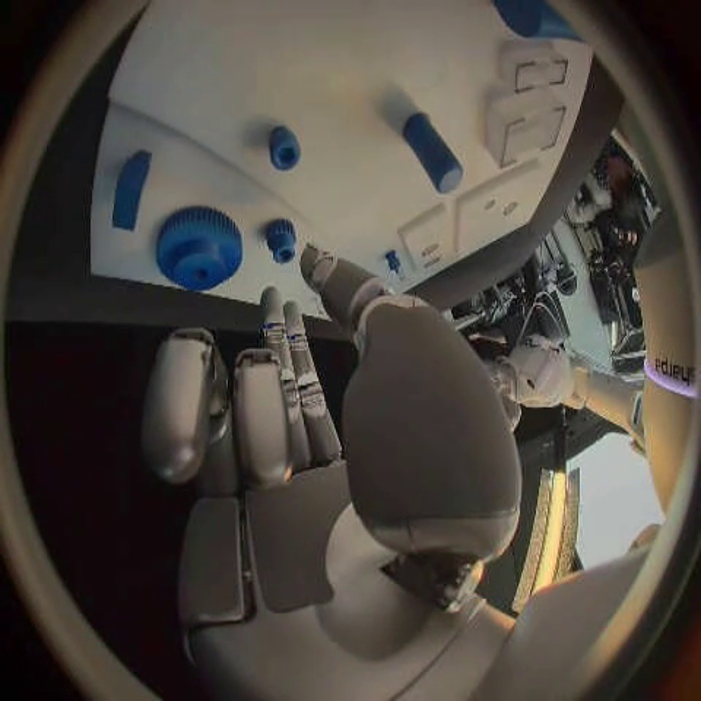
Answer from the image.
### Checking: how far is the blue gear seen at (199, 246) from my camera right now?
9.2cm

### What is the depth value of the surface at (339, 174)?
10.1cm

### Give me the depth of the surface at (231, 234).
10.5cm

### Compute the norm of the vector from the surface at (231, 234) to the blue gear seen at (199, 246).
2.2cm

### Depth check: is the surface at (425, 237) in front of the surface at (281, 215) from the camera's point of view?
no

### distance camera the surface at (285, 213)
12.1cm

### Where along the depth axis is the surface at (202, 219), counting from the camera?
8.7cm

